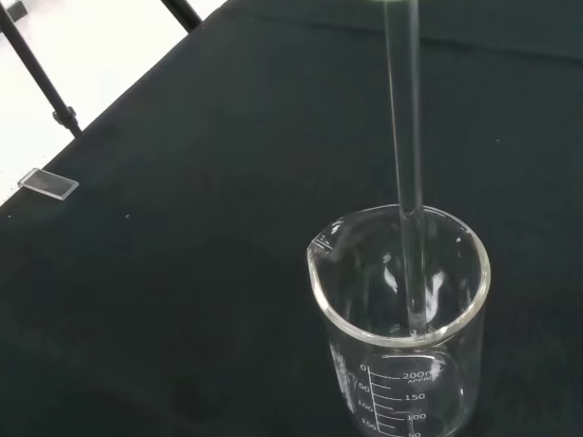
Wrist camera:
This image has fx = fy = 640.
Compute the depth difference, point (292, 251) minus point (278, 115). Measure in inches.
-3.8 in

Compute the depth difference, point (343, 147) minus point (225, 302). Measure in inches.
3.0 in

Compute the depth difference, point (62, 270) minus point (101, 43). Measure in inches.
-65.4 in

